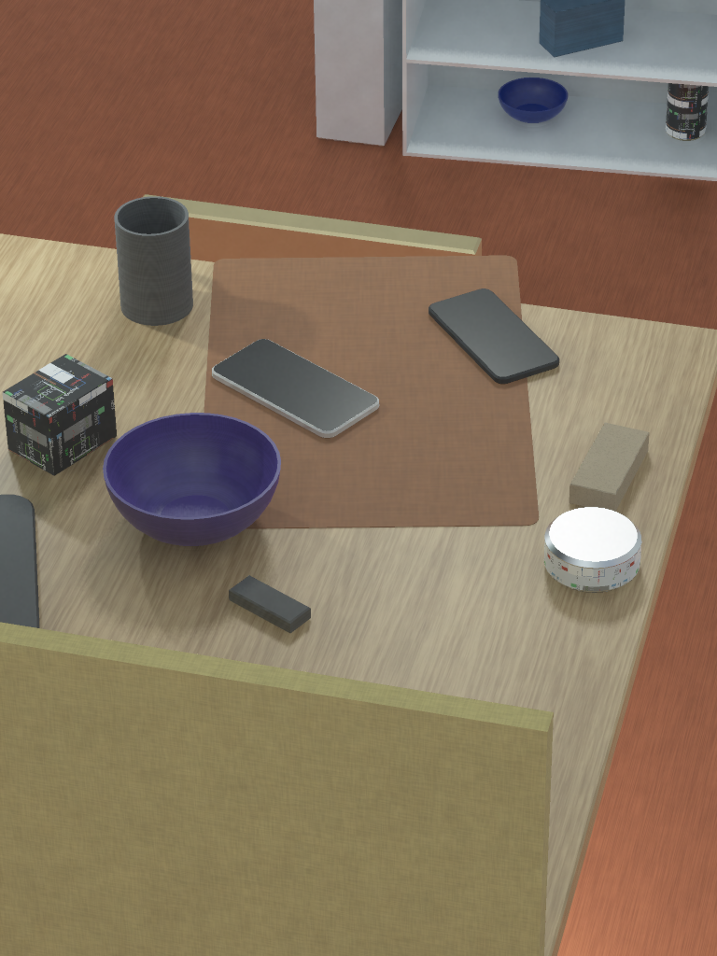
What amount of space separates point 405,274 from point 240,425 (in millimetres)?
377

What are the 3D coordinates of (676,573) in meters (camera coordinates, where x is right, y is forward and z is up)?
(0.424, 3.920, -0.128)

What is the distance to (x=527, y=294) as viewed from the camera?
4.459 metres

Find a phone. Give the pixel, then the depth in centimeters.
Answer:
(493, 336), 287.2 centimeters

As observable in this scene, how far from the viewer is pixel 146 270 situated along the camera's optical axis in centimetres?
287.0

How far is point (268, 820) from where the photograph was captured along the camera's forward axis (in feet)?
6.766

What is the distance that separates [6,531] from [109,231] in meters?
2.033

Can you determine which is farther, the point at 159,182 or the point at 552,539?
the point at 159,182

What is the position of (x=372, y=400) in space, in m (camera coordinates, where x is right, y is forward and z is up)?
(0.014, 2.788, 0.073)

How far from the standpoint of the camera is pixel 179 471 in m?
2.690

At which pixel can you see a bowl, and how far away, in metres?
(192, 477), 2.690 metres

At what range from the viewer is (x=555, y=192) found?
4.693 m

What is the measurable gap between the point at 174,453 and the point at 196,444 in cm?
2.2

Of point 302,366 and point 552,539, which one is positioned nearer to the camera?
point 552,539

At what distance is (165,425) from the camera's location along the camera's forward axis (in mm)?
2680

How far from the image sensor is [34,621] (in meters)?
2.532

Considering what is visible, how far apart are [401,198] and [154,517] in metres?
2.188

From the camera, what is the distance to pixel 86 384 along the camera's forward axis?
8.899 ft

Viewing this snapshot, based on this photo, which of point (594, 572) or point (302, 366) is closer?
point (594, 572)
